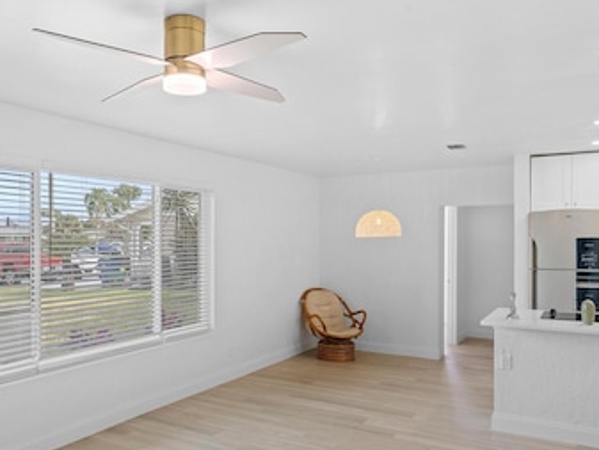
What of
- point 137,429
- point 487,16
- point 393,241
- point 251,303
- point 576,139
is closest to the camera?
point 487,16

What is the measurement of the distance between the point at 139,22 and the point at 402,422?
4.00m

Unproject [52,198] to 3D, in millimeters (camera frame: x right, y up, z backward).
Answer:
(-1915, 204, -4146)

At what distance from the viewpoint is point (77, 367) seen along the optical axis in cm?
428

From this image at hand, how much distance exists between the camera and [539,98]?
3844 mm

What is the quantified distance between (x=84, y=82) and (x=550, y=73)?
2.71 m

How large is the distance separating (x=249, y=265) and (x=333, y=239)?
6.57 ft

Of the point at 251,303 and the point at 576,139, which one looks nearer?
the point at 576,139

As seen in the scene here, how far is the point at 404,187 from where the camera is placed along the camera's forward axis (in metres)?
7.75

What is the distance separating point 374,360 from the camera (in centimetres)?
741

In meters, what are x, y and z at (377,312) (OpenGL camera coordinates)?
(1.08, -1.24, -7.92)

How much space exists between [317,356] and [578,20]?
5.72 metres

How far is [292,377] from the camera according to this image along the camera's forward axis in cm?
638

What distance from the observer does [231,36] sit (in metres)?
2.57

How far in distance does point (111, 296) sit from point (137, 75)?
2278mm

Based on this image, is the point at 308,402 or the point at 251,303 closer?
the point at 308,402

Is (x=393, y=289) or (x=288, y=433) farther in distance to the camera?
(x=393, y=289)

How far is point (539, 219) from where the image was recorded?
615cm

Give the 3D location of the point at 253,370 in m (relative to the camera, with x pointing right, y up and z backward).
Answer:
(-0.57, -1.76, -6.59)

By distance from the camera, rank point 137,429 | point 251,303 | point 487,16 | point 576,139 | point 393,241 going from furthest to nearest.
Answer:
point 393,241 → point 251,303 → point 576,139 → point 137,429 → point 487,16

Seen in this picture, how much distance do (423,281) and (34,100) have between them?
5.51 metres

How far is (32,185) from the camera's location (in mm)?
3989

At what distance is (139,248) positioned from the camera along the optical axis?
16.5 feet
